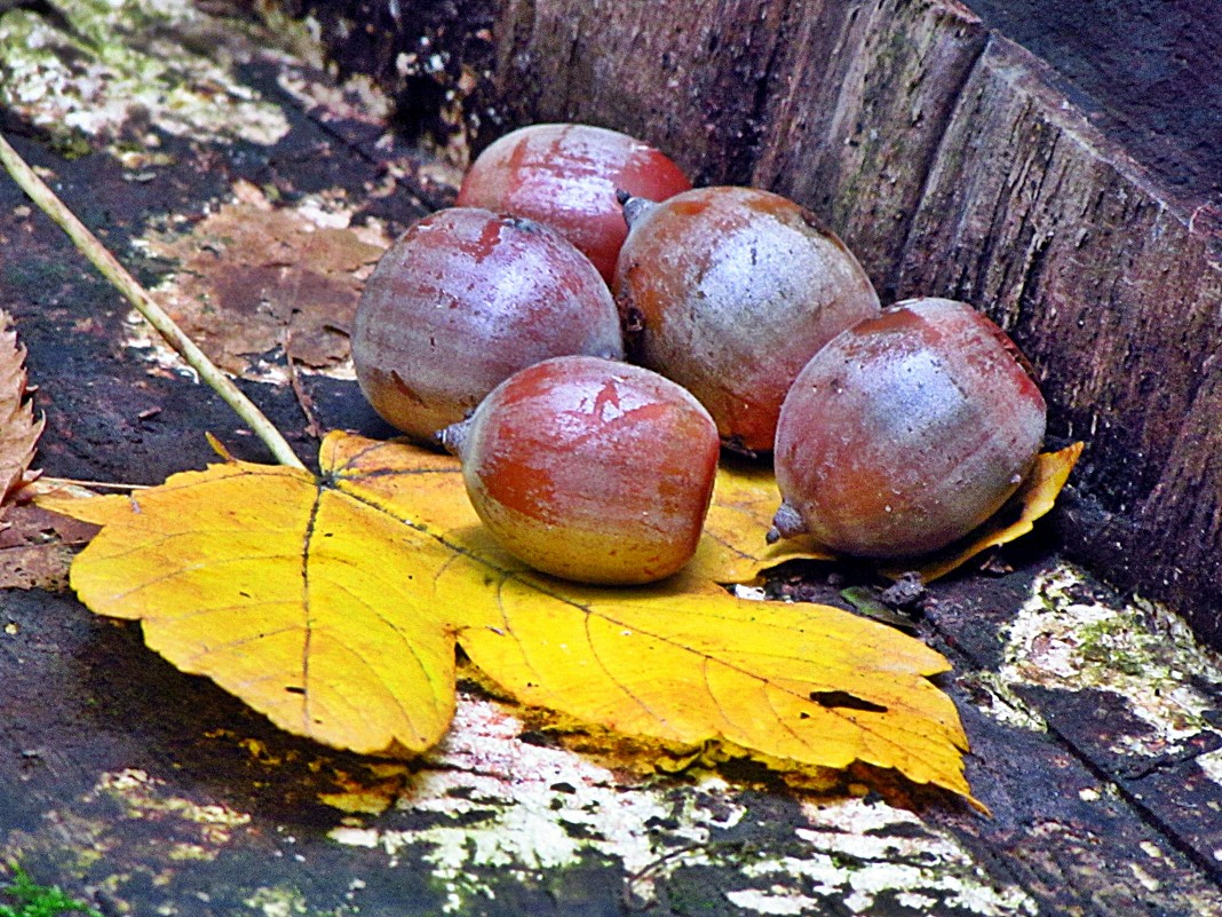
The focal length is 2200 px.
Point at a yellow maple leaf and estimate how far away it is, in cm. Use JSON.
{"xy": [435, 580], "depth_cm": 15.6}
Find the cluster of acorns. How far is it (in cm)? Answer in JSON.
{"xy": [695, 374], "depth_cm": 18.1}
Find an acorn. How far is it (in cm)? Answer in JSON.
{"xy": [905, 433], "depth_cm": 16.6}
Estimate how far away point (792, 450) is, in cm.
17.0
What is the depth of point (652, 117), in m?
0.212
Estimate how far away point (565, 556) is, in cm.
15.8
